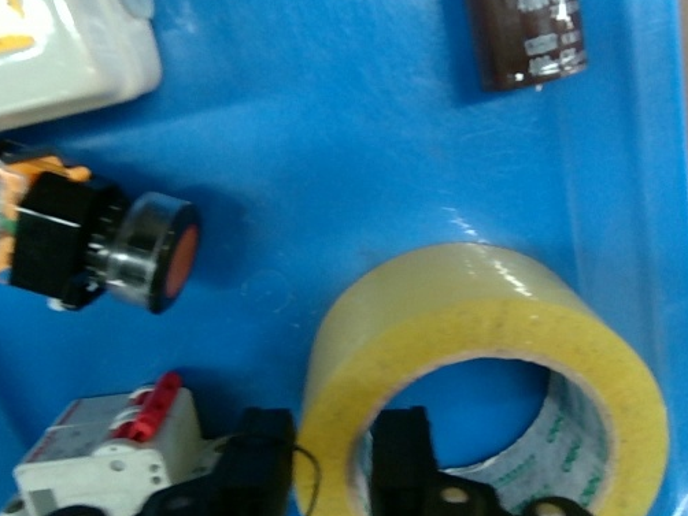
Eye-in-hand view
> quick q: the tape at pixel (500, 327) under 8 inches from the cam? Format: JSON
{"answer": true}
> Of the dark capacitor at pixel (522, 2) and the surface at (535, 96), which sits deeper in the scene? Format: JSON
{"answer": "surface at (535, 96)"}
> So how far away from us is the orange push button at pixel (145, 252) in this picture, in inches? No need to be exact. Format: JSON
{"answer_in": 6}
> The surface at (45, 186) and the surface at (118, 303): which is further from the camera? Format: JSON
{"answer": "surface at (118, 303)"}
> What distance separates the tape at pixel (500, 327) from the orange push button at pixel (145, 252), in inches? No need to be exact. Format: JSON
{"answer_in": 4}
> Is the surface at (295, 389) or the white breaker at pixel (96, 457) the nearer one? Format: JSON
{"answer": "white breaker at pixel (96, 457)"}
